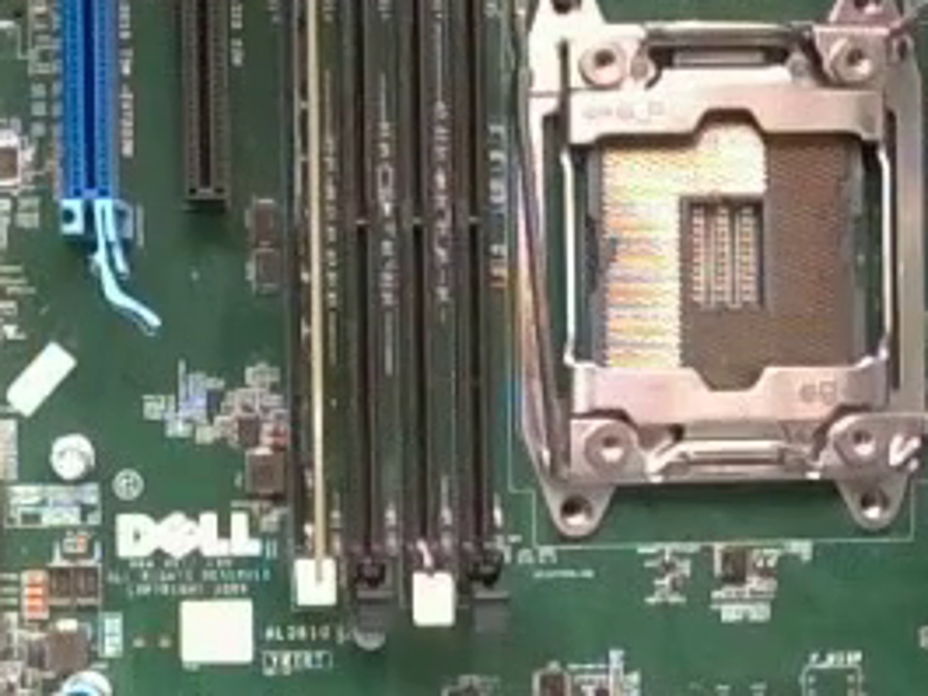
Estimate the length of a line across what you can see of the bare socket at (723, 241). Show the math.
Physical size ≈ 8.5 cm
Opposite edges: (717, 25), (731, 479)
Size in the image = √((731 − 717)² + (479 − 25)²) = 454 px
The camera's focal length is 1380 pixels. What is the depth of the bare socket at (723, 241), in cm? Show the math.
Distance = focal length × physical size / size in the image = 1380 × 8.5 / 454 = 25.8 cm
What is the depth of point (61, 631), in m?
0.26
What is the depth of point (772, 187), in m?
0.26
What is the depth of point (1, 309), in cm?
25.8
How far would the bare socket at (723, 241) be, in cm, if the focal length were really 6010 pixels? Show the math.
Distance = focal length × physical size / size in the image = 6010 × 8.5 / 454 = 112.5 cm
